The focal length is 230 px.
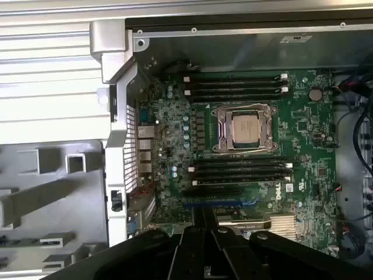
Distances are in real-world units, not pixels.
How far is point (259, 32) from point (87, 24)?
0.981 feet

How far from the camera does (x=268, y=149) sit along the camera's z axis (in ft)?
1.166

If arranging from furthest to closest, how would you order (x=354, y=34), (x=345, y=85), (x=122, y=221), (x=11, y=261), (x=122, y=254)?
(x=11, y=261) → (x=345, y=85) → (x=354, y=34) → (x=122, y=221) → (x=122, y=254)

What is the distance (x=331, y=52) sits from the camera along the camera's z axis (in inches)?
11.48

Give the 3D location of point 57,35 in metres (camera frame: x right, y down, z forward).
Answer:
(-0.216, -0.180, 0.382)

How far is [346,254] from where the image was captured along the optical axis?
1.163 feet

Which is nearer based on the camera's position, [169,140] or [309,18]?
[309,18]

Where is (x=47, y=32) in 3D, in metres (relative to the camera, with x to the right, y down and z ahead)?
(-0.233, -0.185, 0.382)

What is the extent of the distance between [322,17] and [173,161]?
256 mm

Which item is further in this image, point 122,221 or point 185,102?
point 185,102

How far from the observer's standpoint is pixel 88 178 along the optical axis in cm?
37.8

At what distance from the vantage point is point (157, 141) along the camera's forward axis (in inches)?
14.18

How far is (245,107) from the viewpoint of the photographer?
356 mm

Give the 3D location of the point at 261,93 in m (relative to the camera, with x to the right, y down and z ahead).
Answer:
(0.116, -0.076, 0.356)

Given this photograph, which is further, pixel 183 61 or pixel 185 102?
pixel 185 102

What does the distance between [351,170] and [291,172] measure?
95 mm

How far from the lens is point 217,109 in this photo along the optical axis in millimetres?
359

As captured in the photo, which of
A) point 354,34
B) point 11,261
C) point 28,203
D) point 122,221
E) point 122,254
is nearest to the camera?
point 122,254

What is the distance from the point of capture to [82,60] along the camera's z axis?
1.257 ft

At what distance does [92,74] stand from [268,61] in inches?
11.05

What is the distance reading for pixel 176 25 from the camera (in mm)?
211

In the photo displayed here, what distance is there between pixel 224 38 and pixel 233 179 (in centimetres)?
20.8

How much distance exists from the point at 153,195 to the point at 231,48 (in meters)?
0.224
